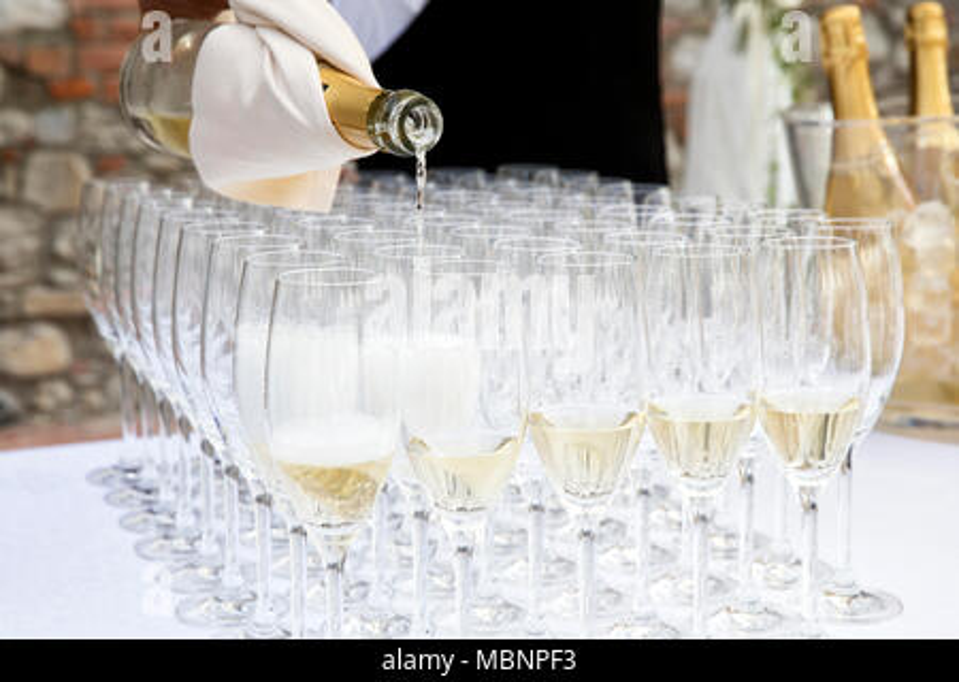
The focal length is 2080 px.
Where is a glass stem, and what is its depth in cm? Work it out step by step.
Pixel: (844, 527)
Edges: (842, 589), (853, 444)
Apparent size = √((853 − 842)² + (589 − 444)²) = 145 px
Actual size ≈ 8.0 cm
Depth = focal length × actual size / apparent size = 2080 × 8.0 / 145 = 114.8 cm
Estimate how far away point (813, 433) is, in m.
1.087
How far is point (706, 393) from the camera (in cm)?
107.8
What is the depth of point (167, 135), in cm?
146.6
